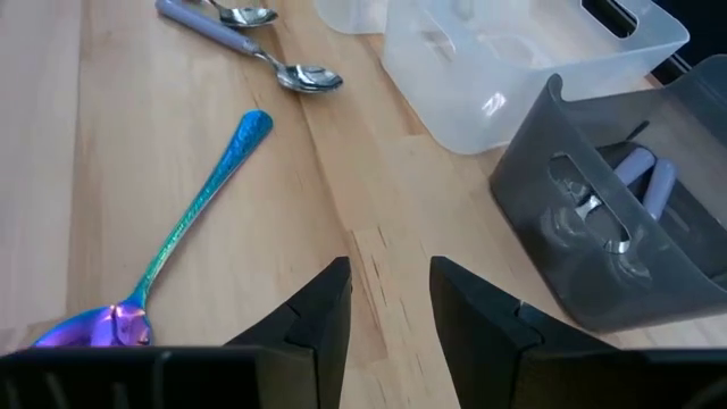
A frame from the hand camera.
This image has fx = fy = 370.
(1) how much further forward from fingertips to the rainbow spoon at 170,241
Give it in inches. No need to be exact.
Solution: 3
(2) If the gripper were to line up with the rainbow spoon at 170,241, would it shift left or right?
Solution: left
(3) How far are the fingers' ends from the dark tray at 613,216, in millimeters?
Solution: 126
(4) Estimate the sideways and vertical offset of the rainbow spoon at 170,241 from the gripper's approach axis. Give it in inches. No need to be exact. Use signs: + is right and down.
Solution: (-4, 1)
